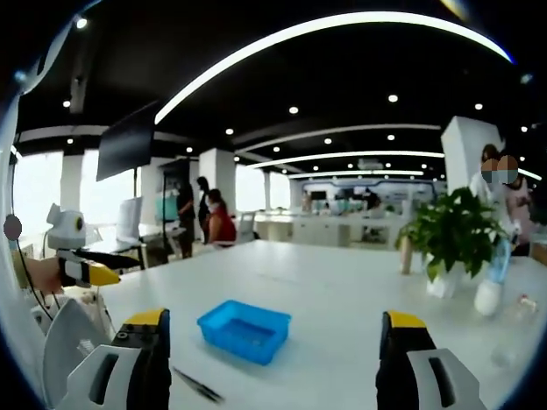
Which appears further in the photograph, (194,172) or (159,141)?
(194,172)

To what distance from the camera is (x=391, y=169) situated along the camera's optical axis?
452.1cm

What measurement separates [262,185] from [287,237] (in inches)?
87.10

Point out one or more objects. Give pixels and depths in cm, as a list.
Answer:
- container (244,330): 34.4 cm

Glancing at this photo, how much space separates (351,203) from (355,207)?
5.35 inches

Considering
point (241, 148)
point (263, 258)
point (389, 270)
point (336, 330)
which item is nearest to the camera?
point (336, 330)

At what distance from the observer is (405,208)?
2.592 meters

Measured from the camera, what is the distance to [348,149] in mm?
4418

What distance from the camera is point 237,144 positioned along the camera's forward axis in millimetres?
4172

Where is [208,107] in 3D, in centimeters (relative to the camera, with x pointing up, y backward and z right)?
(162.5, -262.4, -105.9)

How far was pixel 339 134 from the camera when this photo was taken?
3700 millimetres

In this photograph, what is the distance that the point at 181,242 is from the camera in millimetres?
2399

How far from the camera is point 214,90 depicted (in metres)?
2.225

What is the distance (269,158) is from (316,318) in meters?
4.963

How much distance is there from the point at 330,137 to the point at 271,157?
5.895 ft

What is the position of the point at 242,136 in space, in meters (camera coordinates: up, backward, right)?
(1.485, -3.772, -0.662)

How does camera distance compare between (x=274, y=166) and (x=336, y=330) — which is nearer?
(x=336, y=330)

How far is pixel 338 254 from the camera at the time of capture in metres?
0.963
